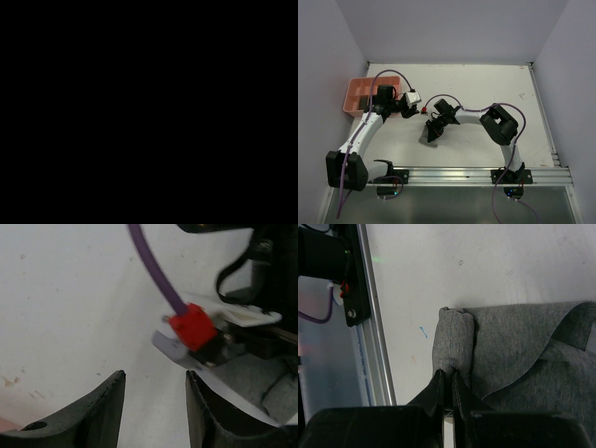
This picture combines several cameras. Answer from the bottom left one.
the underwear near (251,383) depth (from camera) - 0.265 meters
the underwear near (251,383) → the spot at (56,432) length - 0.243 meters
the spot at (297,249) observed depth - 0.149 meters
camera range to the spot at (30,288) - 0.367 meters
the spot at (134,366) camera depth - 0.312 meters
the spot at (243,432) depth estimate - 0.062 meters
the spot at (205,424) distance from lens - 0.077 meters
